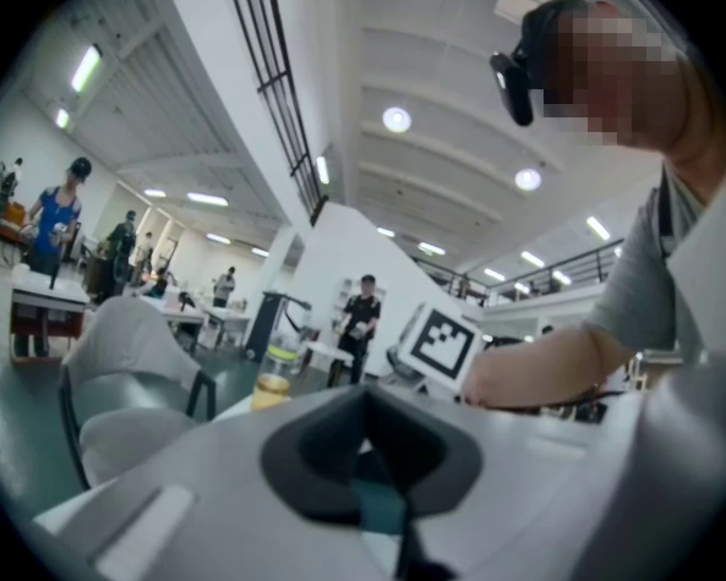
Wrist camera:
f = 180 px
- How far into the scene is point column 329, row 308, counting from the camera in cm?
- 358 cm
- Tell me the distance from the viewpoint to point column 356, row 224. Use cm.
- 412 cm
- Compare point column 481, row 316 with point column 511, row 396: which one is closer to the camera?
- point column 511, row 396
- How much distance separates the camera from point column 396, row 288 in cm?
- 388 cm
